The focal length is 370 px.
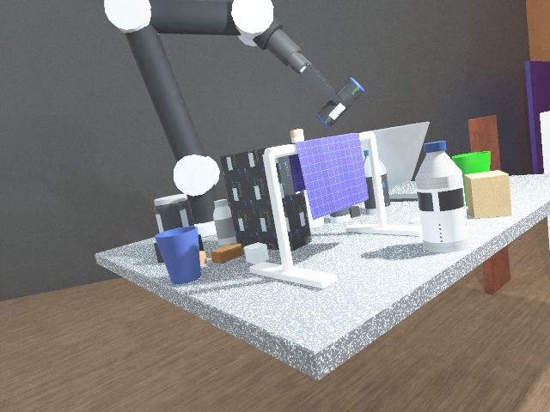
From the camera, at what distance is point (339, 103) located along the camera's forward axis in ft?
3.22

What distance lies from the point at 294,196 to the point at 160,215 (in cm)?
34.4

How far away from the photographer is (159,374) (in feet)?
5.40

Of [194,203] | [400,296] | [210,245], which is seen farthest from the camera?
[194,203]

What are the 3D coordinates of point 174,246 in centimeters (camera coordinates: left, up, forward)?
(16.2, -6.6, 60.1)

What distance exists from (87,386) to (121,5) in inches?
61.65

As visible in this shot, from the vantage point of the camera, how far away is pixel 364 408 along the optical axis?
122.2 cm

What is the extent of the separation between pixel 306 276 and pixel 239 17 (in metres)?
0.73

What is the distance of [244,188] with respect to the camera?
2.462ft

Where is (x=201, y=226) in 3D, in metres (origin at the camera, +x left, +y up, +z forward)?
(0.193, -0.053, 0.975)

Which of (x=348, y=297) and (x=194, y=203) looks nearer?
(x=348, y=297)

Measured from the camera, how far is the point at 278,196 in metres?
0.53

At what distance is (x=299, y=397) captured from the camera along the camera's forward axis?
1.33 metres

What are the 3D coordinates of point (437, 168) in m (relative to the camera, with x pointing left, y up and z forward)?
(-0.234, 0.054, 0.533)

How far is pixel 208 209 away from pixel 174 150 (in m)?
0.18

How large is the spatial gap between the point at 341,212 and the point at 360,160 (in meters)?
0.23

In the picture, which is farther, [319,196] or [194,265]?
[194,265]

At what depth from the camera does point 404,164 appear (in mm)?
1260

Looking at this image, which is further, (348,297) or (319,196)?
(319,196)

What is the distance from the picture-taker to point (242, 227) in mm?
780

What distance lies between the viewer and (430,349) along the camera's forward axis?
1.48 meters

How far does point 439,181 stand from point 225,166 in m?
0.42

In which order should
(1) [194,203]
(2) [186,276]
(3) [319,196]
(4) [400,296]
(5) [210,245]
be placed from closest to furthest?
(4) [400,296] < (3) [319,196] < (2) [186,276] < (5) [210,245] < (1) [194,203]
